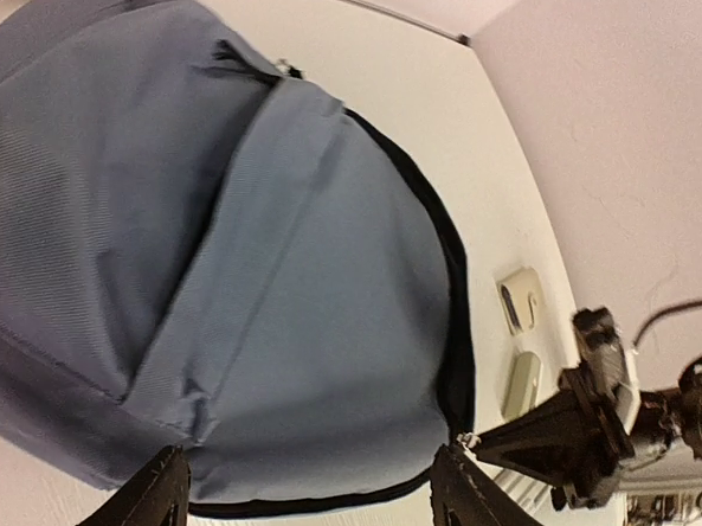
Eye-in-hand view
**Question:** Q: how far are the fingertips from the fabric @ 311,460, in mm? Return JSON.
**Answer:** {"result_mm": 124}

